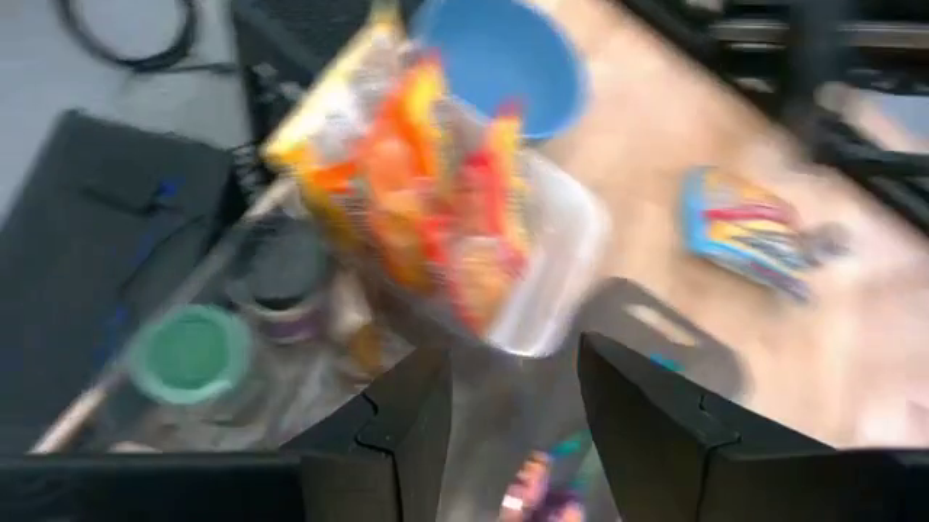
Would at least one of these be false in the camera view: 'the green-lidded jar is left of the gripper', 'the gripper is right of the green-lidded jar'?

no

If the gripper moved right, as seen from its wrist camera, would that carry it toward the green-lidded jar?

no

